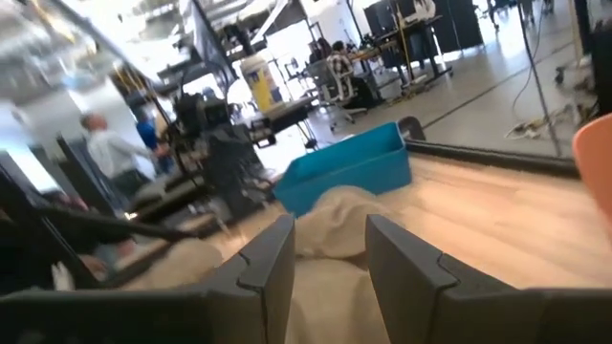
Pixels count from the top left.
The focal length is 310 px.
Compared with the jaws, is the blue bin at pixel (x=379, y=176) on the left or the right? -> right
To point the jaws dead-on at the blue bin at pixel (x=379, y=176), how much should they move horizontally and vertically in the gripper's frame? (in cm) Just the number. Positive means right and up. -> (11.7, -13.4)
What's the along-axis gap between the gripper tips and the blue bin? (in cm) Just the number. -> 39.9
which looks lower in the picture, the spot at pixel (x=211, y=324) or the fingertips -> the spot at pixel (x=211, y=324)
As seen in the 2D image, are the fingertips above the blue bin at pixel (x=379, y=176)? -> no
